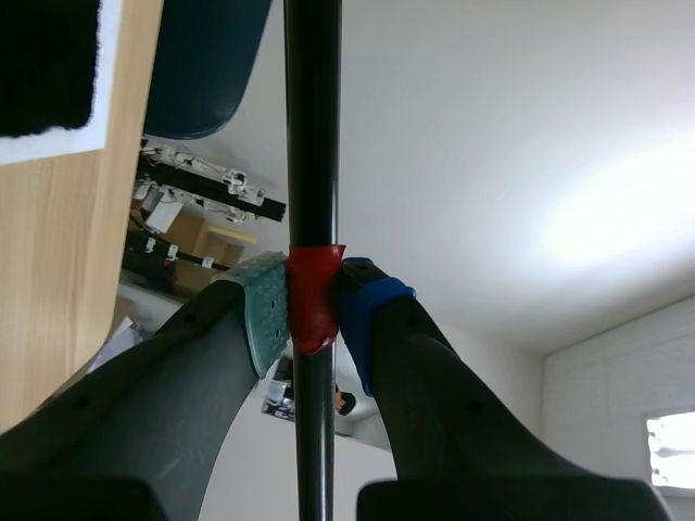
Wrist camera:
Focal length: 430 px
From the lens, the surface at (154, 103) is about 0.49 meters away.
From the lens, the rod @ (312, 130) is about 0.10 meters away.
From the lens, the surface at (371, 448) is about 2.67 meters away.
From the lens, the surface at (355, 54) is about 1.34 meters away.
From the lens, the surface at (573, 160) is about 1.47 meters away.
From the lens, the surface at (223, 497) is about 2.44 meters away.
